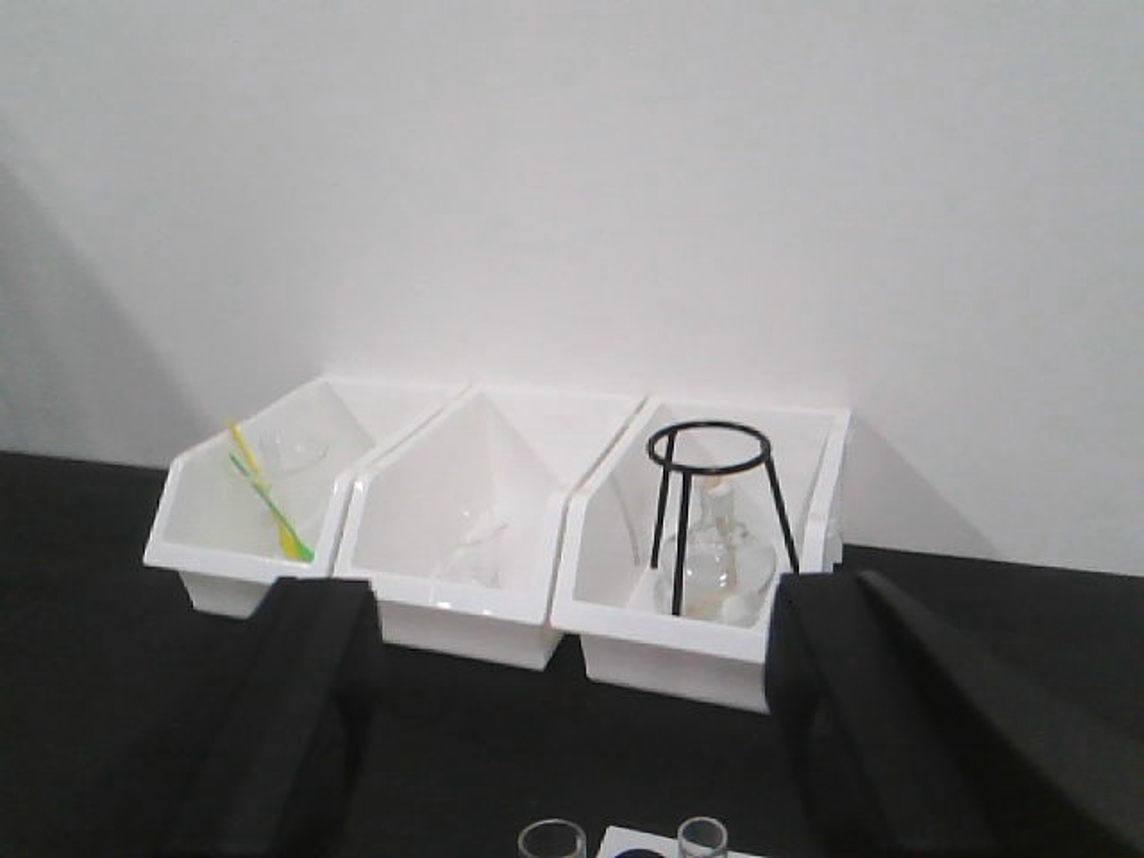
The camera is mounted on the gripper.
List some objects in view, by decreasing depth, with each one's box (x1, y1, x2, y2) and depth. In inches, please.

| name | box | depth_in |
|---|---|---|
| white plastic bin | [336, 386, 642, 670] | 28.4 |
| white plastic bin | [145, 377, 463, 617] | 26.6 |
| clear glass flask | [654, 477, 778, 627] | 23.8 |
| white plastic bin | [552, 399, 849, 711] | 23.3 |

